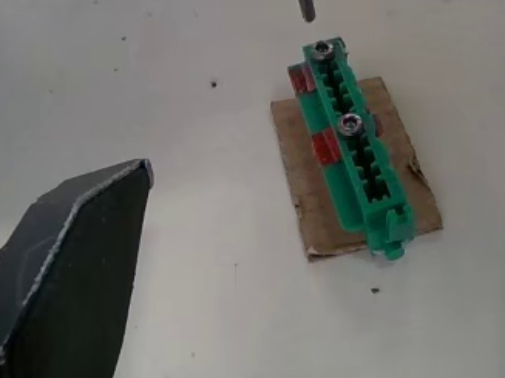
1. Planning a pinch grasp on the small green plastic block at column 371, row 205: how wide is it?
about 1.3cm
